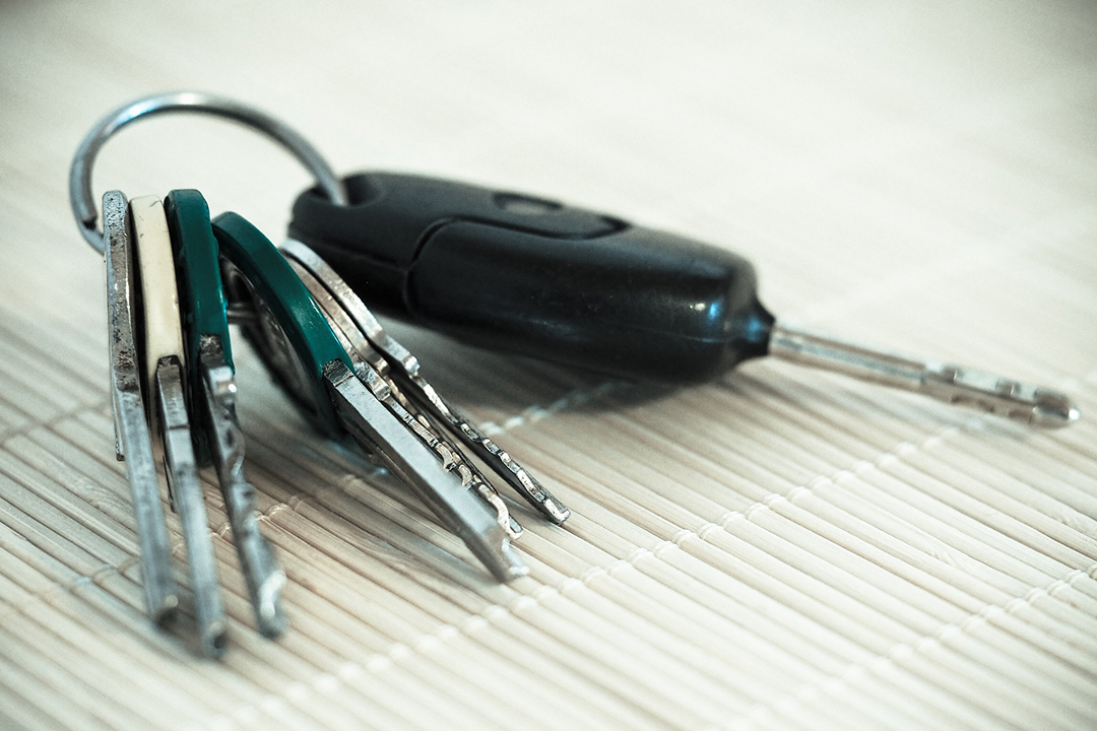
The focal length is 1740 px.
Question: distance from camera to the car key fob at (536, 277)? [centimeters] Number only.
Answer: 20.0

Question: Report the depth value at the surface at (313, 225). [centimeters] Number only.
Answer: 20.8

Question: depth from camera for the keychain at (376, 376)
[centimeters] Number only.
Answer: 18.5

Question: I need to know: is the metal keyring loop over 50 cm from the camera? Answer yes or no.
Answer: No

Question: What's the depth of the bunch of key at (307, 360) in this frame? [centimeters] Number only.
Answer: 18.4

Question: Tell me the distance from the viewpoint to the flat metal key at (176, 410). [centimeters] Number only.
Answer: 17.3

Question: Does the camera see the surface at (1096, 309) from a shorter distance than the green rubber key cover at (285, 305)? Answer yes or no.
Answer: No

